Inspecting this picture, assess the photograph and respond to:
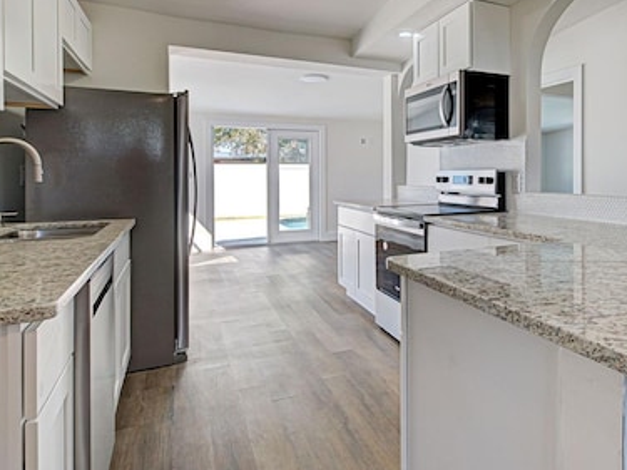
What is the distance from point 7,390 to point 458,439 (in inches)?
36.5

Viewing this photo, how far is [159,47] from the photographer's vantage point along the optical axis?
3.46 meters

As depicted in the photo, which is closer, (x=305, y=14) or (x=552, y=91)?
(x=305, y=14)

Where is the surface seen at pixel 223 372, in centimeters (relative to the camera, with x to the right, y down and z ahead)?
(-48, 77, 284)

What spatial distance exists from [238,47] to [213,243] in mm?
4203

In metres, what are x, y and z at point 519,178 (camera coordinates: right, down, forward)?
(1.31, -0.36, 2.67)

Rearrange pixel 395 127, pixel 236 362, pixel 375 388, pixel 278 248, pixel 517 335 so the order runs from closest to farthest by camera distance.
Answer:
pixel 517 335 → pixel 375 388 → pixel 236 362 → pixel 395 127 → pixel 278 248

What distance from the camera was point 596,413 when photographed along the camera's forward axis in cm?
63

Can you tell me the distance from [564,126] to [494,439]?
19.2 ft

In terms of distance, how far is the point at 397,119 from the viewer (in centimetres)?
416

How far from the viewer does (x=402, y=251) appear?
295 cm

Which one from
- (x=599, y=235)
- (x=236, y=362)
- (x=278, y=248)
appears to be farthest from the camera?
(x=278, y=248)

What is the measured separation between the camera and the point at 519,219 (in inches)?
92.0

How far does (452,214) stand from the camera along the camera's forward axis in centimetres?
264

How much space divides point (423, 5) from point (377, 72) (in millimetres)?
1432

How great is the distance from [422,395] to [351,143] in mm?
7139

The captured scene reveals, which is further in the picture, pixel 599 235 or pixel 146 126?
pixel 146 126

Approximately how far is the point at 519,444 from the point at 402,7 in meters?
2.76

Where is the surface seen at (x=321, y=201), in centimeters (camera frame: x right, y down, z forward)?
(20, -61, 795)

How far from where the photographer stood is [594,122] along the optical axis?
3337 millimetres

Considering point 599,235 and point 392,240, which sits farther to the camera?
point 392,240

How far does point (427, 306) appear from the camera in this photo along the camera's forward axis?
46.9 inches

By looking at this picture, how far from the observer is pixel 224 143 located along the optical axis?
24.6 ft
